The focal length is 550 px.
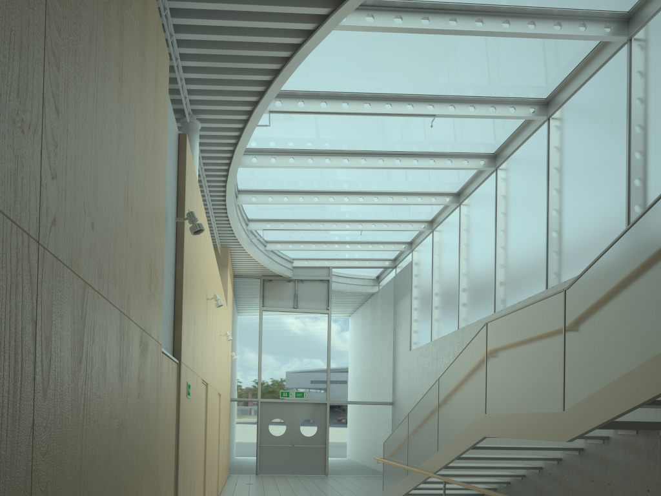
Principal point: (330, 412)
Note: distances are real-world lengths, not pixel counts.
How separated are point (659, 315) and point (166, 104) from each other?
359cm

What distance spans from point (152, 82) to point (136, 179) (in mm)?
845

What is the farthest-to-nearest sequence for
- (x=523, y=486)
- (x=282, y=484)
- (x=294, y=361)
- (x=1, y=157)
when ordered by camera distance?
1. (x=294, y=361)
2. (x=282, y=484)
3. (x=523, y=486)
4. (x=1, y=157)

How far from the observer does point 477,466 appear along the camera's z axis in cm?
760

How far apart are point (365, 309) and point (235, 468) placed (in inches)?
235

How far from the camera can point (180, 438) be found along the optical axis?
16.3ft

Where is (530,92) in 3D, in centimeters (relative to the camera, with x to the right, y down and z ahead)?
(275, -439, 753)

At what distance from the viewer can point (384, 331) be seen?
53.2ft

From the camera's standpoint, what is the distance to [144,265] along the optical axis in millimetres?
3228

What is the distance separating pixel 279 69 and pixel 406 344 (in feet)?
30.6

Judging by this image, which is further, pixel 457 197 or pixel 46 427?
pixel 457 197

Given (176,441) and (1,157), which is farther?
(176,441)

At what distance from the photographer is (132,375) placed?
2967 mm

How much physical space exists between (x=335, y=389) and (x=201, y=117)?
9.76 metres

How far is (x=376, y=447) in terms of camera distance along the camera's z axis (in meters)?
16.1

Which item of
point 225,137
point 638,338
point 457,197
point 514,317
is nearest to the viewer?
point 638,338

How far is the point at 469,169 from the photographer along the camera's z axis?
9.49 m

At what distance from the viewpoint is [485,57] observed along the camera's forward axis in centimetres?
670

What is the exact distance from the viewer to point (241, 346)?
1561cm

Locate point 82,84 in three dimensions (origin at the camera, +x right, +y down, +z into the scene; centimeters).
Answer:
(-92, -121, 202)

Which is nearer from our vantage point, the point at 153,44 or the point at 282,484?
the point at 153,44

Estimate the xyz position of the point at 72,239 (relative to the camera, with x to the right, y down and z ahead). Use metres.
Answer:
(-0.92, -0.62, 1.96)

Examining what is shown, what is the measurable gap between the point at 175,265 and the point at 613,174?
16.7 ft
